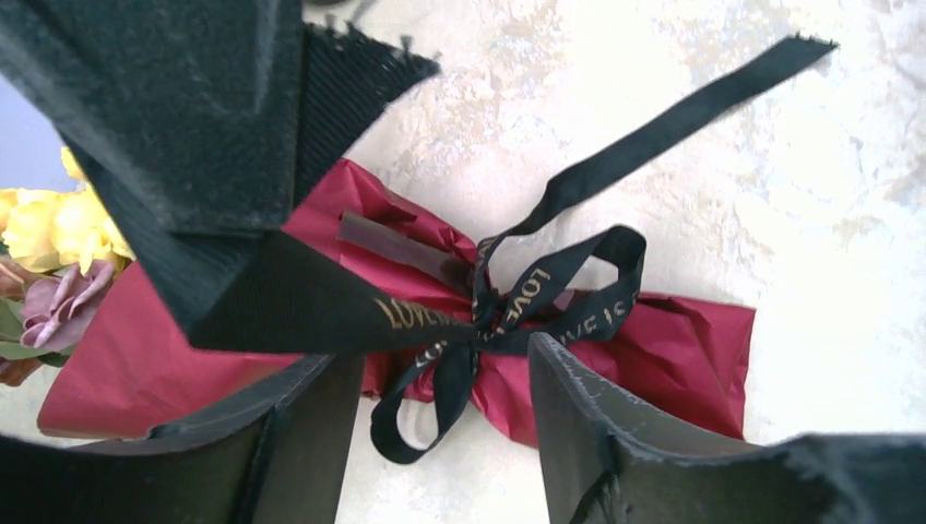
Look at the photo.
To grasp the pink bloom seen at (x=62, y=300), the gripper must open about 38 millimeters.
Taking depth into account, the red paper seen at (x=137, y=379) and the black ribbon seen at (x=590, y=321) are 235 millimeters apart.
